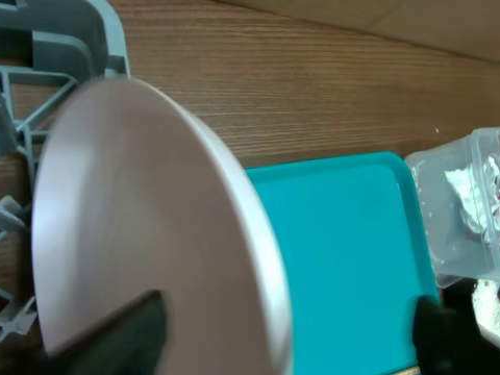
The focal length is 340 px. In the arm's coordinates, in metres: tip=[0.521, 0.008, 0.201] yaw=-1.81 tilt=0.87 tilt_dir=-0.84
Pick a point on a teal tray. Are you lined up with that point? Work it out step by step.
Teal tray: pixel (339, 201)
Where the gripper would land, going straight down: (141, 279)
Gap right in the image ≈ 0.203 m
Gap up in the image ≈ 0.083 m
Image right, in the arm's axes = (cos(yaw), sin(yaw)) = (cos(-1.81), sin(-1.81)) = (-0.237, -0.972)
Image up, in the arm's axes = (-sin(yaw), cos(yaw)) = (0.972, -0.237)
Move = gap right · image right + gap up · image up = 0.203 · (-0.237, -0.972) + 0.083 · (0.972, -0.237) = (0.033, -0.217) m
Goal = tip + move = (0.521, 0.008) + (0.033, -0.217) = (0.554, -0.209) m
Distance to move = √(0.033² + (-0.217)²) = 0.219 m
Lined up (within 0.02 m)? 0.219 ≥ 0.02, so no
